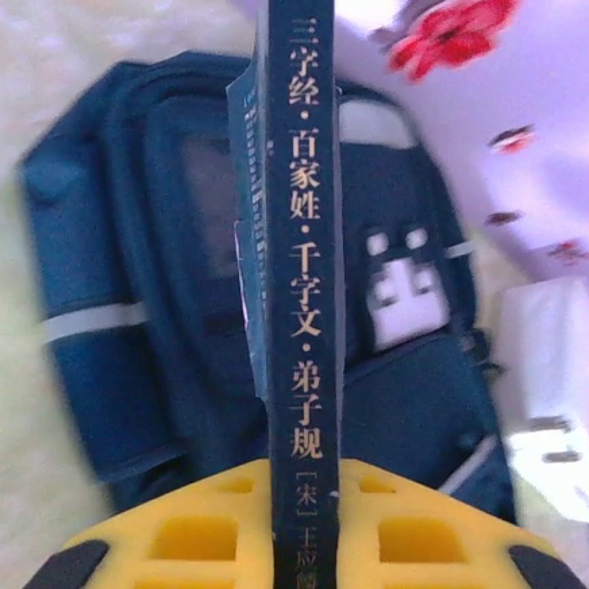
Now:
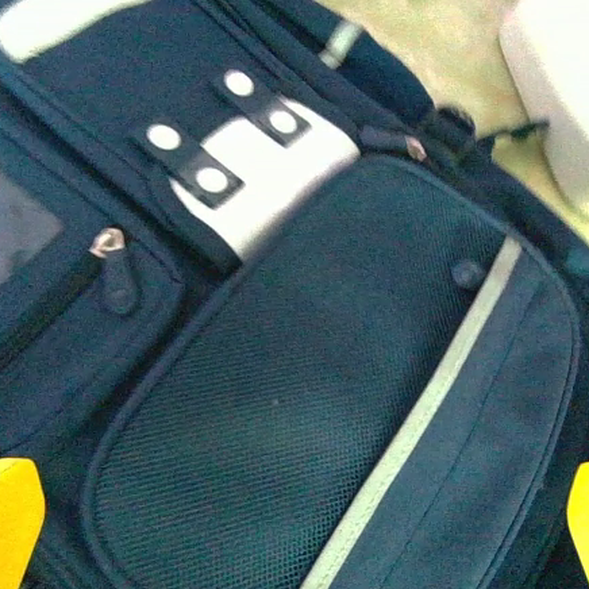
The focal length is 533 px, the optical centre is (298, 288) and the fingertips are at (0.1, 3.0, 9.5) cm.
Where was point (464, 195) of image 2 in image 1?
[478, 393]
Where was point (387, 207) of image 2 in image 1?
[448, 372]
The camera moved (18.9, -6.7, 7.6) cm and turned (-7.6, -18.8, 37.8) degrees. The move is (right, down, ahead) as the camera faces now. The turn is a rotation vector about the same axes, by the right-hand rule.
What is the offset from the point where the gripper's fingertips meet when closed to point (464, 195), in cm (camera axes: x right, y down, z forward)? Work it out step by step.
Match in image 1: (478, 393)
Lens distortion: small
Corrected for the turn = (478, 393) rotated by (7.6, 18.8, -37.8) degrees = (703, 118)
Parallax in x = 703 - 464 = 239 px
Pixels from centre = 703 - 298 = 405 px
Depth = (focal length * move right - pixels from centre * move ahead) / parallax = (533 * 18.9 - 405 * 7.6) / 239 = (10073.7 - 3078) / 239 = 6995.7 / 239 = 29.3 cm
Right of the camera = (x - centre x) * depth / focal length = (464 - 298) * 29.3 / 533 = 9.1 cm
Down from the camera = (y - centre y) * depth / focal length = (195 - 288) * 29.3 / 533 = -5.1 cm
From the fingertips = (right, down, depth) - fingertips = (9.1, -5.1, 29.3) - (0.1, 3.0, 9.5) = (9.0, -8.1, 19.8) cm
Would the fingertips close on that exact spot? no
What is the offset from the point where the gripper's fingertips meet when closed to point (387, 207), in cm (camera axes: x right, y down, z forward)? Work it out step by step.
Match in image 1: (448, 372)
Lens distortion: small
Corrected for the turn = (448, 372) rotated by (7.6, 18.8, -37.8) degrees = (652, 122)
Parallax in x = 652 - 387 = 265 px
Pixels from centre = 652 - 298 = 354 px
Depth = (focal length * move right - pixels from centre * move ahead) / parallax = (533 * 18.9 - 354 * 7.6) / 265 = (10073.7 - 2690.4) / 265 = 7383.3 / 265 = 27.9 cm
Right of the camera = (x - centre x) * depth / focal length = (387 - 298) * 27.9 / 533 = 4.7 cm
Down from the camera = (y - centre y) * depth / focal length = (207 - 288) * 27.9 / 533 = -4.2 cm
From the fingertips = (right, down, depth) - fingertips = (4.7, -4.2, 27.9) - (0.1, 3.0, 9.5) = (4.6, -7.2, 18.4) cm
Would the fingertips close on that exact spot? no
